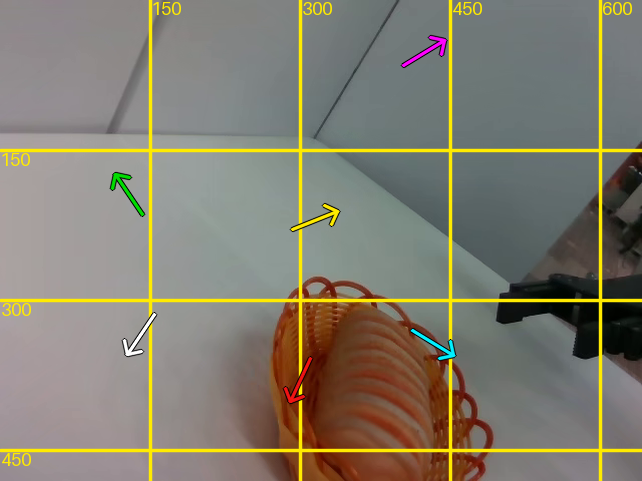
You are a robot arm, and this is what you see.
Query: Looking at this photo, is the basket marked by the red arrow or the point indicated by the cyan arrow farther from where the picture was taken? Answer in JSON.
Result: {"estimate": "point indicated by the cyan arrow"}
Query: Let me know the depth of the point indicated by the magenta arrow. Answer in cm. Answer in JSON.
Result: {"estimate_cm": 78}
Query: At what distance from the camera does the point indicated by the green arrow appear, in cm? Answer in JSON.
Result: {"estimate_cm": 47}
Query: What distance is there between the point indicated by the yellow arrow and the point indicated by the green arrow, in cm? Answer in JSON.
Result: {"estimate_cm": 26}
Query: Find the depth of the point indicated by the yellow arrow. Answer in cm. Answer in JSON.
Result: {"estimate_cm": 66}
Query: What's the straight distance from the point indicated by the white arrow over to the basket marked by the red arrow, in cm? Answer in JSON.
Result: {"estimate_cm": 9}
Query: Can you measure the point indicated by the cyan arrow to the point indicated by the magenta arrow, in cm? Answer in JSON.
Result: {"estimate_cm": 44}
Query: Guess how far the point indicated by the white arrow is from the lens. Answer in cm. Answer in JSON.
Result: {"estimate_cm": 32}
